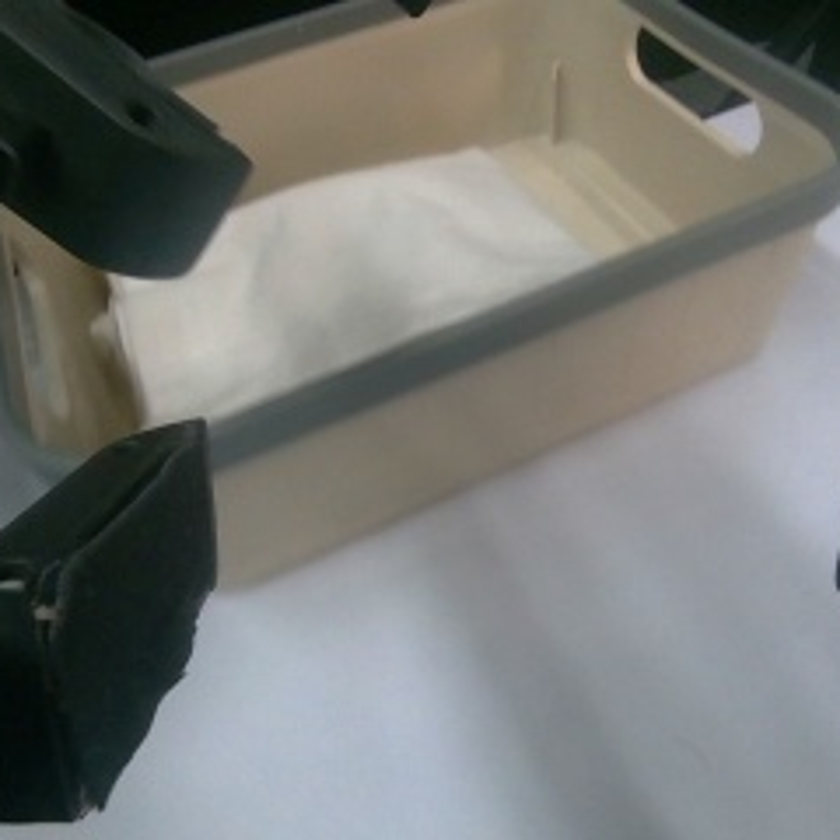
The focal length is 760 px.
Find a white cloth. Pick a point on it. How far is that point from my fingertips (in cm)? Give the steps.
Where the fingertips would meet: pixel (510, 463), depth: about 11.2 cm
White cloth: pixel (383, 253), depth: about 28.6 cm
Forward = object depth - fingertip depth = 28.6 - 11.2 = 17.4 cm
Right of the fingertips: about -3.4 cm
Down from the fingertips: about -6.9 cm
Total distance = sqrt(forward^2 + right^2 + down^2) = sqrt(17.4^2 + (-3.4)^2 + (-6.9)^2) = 19.0 cm
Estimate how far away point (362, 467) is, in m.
0.225
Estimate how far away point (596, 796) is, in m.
0.205
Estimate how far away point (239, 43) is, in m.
0.305
